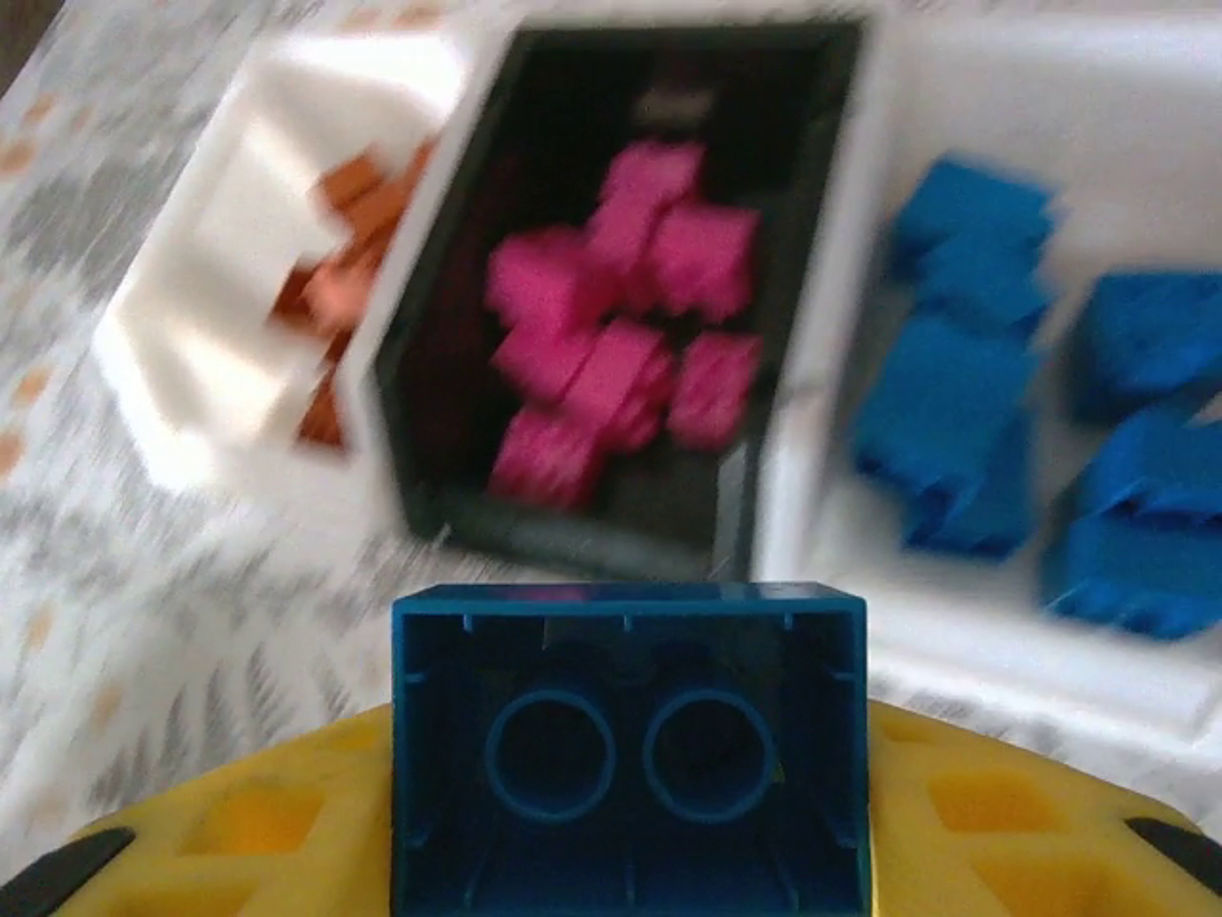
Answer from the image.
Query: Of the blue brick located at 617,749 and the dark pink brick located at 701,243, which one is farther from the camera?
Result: dark pink brick
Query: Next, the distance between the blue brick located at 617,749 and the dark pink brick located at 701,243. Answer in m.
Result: 0.210
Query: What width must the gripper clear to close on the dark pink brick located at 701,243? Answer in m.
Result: 0.035
